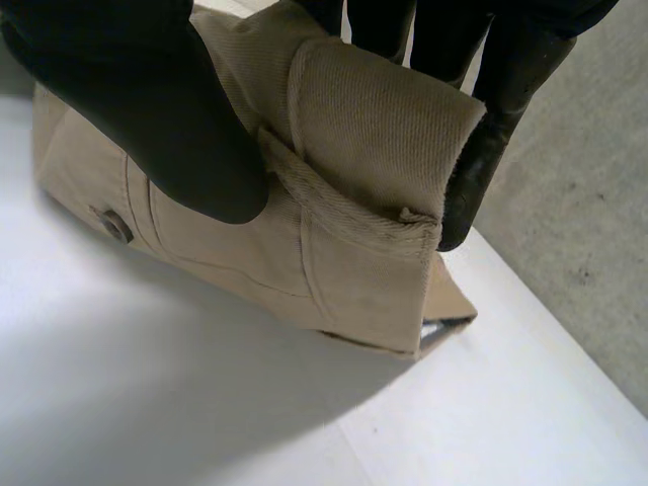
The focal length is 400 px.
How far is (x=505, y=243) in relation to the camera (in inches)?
26.32

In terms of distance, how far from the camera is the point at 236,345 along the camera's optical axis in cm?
22.6

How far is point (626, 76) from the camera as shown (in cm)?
56.2

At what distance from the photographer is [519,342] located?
0.495 m

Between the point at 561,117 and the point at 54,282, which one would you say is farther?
the point at 561,117

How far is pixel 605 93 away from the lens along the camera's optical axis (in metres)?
0.577

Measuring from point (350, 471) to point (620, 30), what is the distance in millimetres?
687

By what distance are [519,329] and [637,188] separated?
267 millimetres

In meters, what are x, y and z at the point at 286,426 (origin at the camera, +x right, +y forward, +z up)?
(-0.018, 0.209, -0.098)

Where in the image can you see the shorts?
[354, 253]

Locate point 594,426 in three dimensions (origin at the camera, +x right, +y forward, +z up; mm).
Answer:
(314, 452, -214)

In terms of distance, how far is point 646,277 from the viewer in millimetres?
553

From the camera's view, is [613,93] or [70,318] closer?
[70,318]

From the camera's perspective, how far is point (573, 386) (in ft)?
1.627

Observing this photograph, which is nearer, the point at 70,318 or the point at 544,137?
the point at 70,318

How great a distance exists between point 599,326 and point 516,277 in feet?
0.430

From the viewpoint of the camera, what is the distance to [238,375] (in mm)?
213

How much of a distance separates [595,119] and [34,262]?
70.0cm
